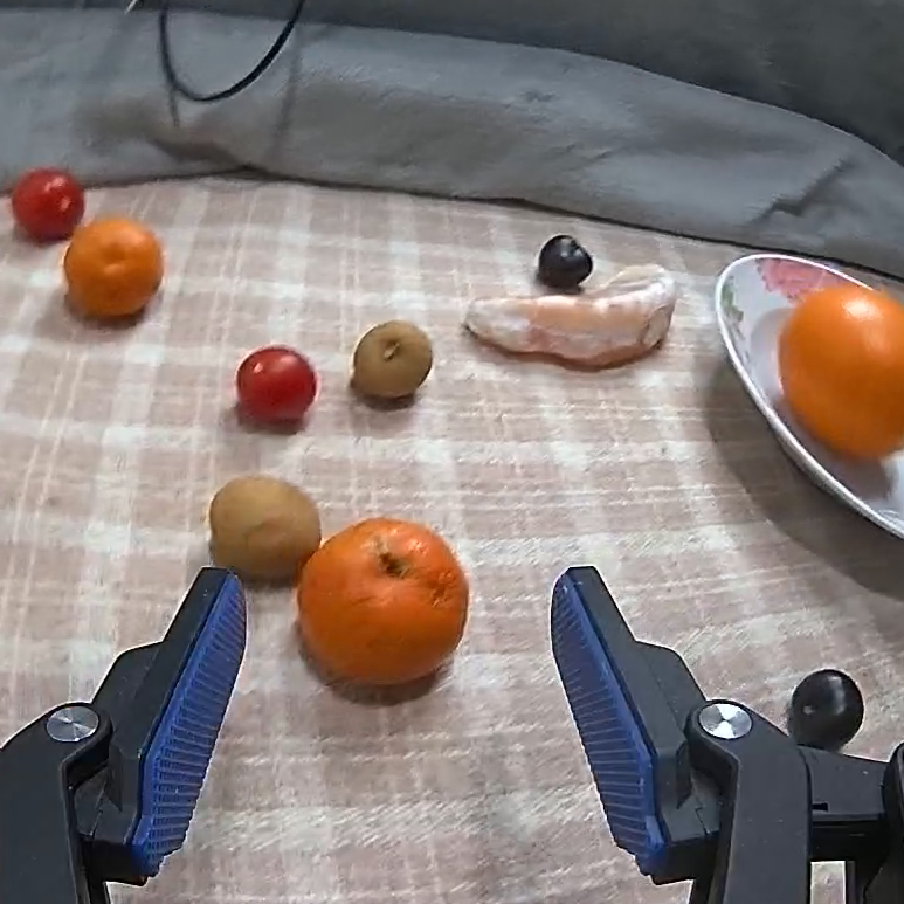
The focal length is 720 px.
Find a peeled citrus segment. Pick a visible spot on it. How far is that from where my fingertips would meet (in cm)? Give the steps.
Where the fingertips would meet: at (398, 585), depth ≈ 13.1 cm
Peeled citrus segment: at (577, 331), depth ≈ 26.7 cm
Ahead = object depth - fingertip depth = 26.7 - 13.1 = 13.6 cm
Right of the fingertips ≈ 6.7 cm
Down from the fingertips ≈ -6.0 cm
Straight-line distance = √(ahead² + right² + down²) = √(13.6² + 6.7² + (-6.0)²) = 16.3 cm
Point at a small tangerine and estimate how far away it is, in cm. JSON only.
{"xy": [112, 267], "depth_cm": 23.1}
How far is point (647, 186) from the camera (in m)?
0.362
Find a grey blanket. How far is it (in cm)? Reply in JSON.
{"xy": [413, 88], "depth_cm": 31.4}
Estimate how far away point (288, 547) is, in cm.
17.7
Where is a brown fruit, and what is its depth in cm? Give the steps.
Location: (262, 528)
Opposite edges: (208, 530), (321, 530)
Span in pixels = 321 - 208 = 113 px
Physical span ≈ 2.9 cm
Depth = focal length × physical span / span in pixels = 720 × 2.9 / 113 = 18.5 cm
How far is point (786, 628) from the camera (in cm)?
20.1
